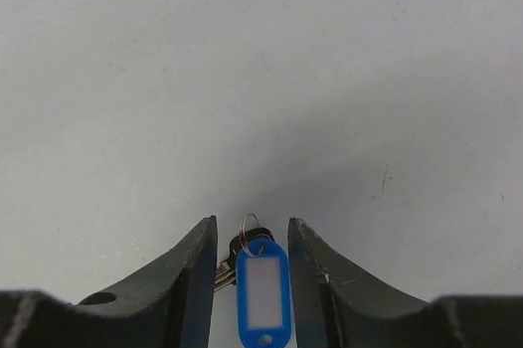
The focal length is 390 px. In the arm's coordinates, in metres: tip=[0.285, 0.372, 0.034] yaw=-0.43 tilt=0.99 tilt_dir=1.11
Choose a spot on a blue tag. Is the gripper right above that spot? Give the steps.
Blue tag: at (262, 274)
Where the gripper would land: (250, 225)
Gap right in the image: about 0.005 m
Gap up in the image: about -0.021 m
Image right, in the arm's axes = (cos(yaw), sin(yaw)) = (cos(-0.43), sin(-0.43)) = (0.909, -0.417)
Image up, in the arm's axes = (-sin(yaw), cos(yaw)) = (0.417, 0.909)
Move = gap right * image right + gap up * image up = 0.005 * (0.909, -0.417) + (-0.021) * (0.417, 0.909) = (-0.004, -0.021) m
Target = tip + move = (0.285, 0.372) + (-0.004, -0.021) = (0.281, 0.351) m
Length of the move = sqrt((-0.004)^2 + (-0.021)^2) = 0.021 m
Lined up (within 0.02 m)? 0.021 >= 0.02, so no
